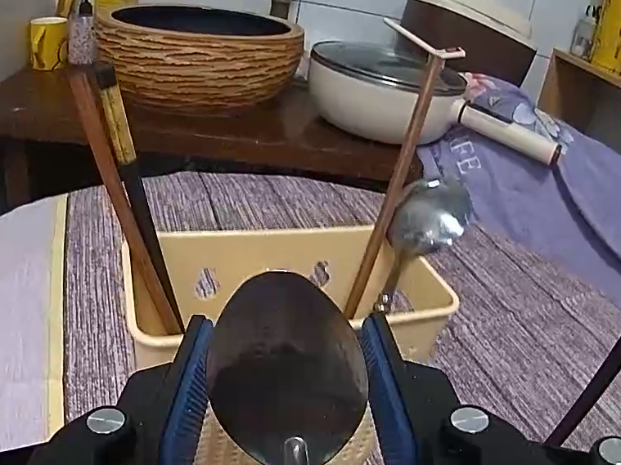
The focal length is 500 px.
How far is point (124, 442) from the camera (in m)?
0.073
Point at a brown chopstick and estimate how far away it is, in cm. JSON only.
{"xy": [399, 177], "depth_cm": 25.8}
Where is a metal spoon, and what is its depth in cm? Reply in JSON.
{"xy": [288, 374], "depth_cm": 9.9}
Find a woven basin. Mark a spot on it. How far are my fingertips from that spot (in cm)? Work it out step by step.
Where the fingertips would meet: pixel (289, 328), depth ≈ 13.1 cm
Woven basin: pixel (202, 55), depth ≈ 72.4 cm
Ahead = object depth - fingertip depth = 72.4 - 13.1 = 59.3 cm
Right of the fingertips ≈ -13.2 cm
Down from the fingertips ≈ -24.7 cm
Straight-line distance = sqrt(ahead^2 + right^2 + down^2) = sqrt(59.3^2 + (-13.2)^2 + (-24.7)^2) = 65.6 cm
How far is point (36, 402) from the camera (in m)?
0.286
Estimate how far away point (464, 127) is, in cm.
81.1
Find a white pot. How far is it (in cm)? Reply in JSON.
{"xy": [374, 88], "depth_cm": 74.9}
